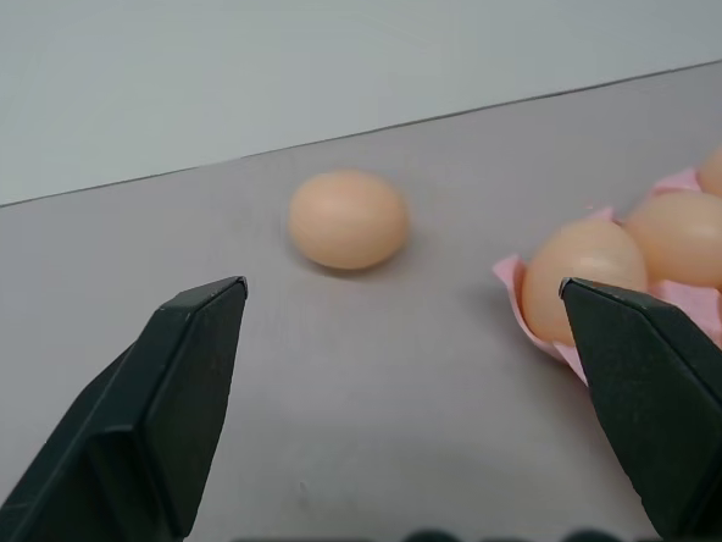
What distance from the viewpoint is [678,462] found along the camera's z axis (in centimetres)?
6.7

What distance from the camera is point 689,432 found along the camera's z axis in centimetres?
6.5

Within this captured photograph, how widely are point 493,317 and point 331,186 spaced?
8.3 centimetres

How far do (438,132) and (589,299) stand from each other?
7.22 inches

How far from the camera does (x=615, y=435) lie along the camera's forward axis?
0.271ft

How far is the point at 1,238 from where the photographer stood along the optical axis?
0.213m

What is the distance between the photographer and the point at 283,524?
0.141 metres

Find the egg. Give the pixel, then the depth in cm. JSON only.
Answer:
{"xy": [349, 220], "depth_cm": 19.1}

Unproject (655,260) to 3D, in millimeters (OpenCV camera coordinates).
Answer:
(101, -4, 163)

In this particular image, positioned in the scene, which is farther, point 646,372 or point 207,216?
point 207,216

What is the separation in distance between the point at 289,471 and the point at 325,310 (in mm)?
63

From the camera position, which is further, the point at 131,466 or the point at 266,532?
the point at 266,532

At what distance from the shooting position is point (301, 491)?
14.7cm

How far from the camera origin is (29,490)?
2.13 inches

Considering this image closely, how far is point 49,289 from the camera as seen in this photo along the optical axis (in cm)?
19.6

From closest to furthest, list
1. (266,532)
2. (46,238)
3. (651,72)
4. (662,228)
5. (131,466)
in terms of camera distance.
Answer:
(131,466) < (266,532) < (662,228) < (46,238) < (651,72)

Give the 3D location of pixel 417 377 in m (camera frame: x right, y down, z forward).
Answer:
(0.020, 0.038, 0.173)

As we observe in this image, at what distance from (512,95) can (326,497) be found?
0.237 metres
